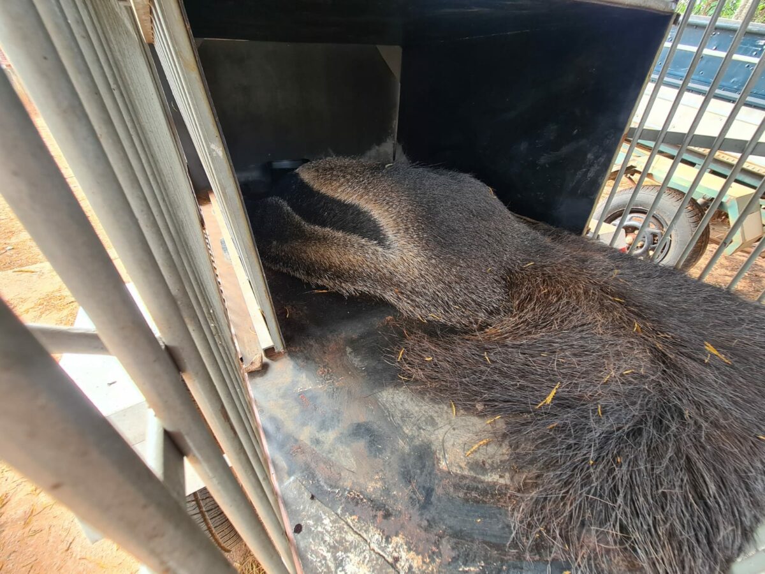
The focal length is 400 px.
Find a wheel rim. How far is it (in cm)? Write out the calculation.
Location: (646, 236)
Edge pixels: (616, 212), (669, 252)
Size in the image = √((669 - 616)² + (252 - 212)²) = 66 px
True size ≈ 32.0 cm
Distance = focal length × true size / size in the image = 400 × 32.0 / 66 = 193.9 cm
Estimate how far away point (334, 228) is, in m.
1.45
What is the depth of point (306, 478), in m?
0.88
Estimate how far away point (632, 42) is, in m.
1.16
